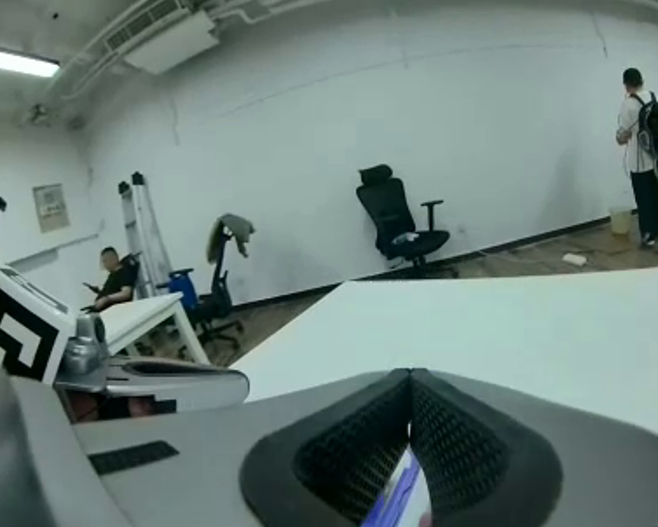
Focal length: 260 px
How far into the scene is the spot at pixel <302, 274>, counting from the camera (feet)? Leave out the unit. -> 9.3
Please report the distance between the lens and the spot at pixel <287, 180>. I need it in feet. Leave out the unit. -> 8.4
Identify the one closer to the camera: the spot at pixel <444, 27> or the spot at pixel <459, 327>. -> spot at pixel <459, 327>
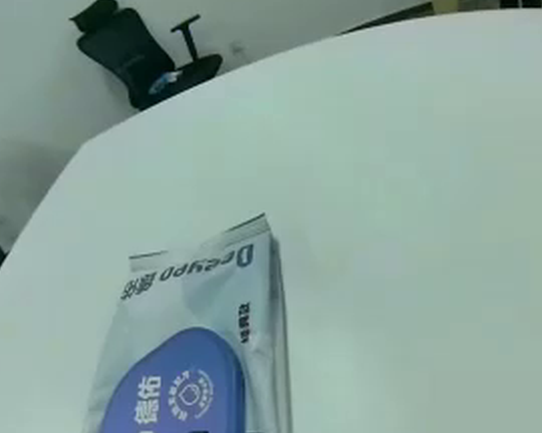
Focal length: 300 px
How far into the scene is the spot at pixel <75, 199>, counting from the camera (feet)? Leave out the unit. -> 1.2
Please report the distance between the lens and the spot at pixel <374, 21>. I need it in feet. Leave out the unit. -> 8.2
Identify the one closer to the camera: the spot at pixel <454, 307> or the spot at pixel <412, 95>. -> spot at pixel <454, 307>
